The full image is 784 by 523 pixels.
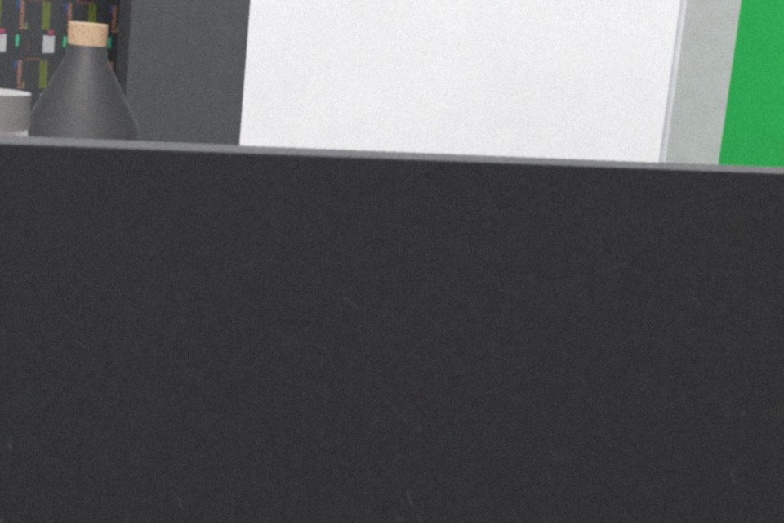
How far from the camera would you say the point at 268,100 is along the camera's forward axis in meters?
0.834

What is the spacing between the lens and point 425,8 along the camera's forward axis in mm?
807

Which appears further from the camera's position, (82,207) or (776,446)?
(776,446)

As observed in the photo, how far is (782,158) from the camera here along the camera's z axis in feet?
7.726

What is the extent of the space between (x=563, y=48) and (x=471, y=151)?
2.99 inches

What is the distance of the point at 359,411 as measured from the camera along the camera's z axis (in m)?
0.547

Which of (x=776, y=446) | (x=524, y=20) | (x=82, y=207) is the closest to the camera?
(x=82, y=207)

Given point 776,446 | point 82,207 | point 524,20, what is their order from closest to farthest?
point 82,207 < point 776,446 < point 524,20

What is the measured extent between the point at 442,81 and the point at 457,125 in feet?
0.085

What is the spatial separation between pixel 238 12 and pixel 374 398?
3838mm

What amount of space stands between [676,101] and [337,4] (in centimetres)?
320.4

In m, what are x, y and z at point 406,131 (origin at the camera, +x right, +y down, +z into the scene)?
(0.008, -0.073, 0.821)

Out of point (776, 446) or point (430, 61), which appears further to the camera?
point (430, 61)

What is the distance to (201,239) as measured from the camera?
50.7cm

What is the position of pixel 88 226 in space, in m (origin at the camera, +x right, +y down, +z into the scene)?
(-0.101, -0.012, 0.490)

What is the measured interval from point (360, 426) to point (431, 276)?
0.062m

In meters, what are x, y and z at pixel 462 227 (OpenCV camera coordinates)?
(0.026, -0.013, 0.548)

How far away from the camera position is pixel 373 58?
0.818 m

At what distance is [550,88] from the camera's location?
31.56 inches

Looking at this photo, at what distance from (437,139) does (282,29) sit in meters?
0.107

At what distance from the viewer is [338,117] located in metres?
0.827

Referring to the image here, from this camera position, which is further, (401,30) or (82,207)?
(401,30)

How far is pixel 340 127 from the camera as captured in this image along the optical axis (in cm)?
82.8
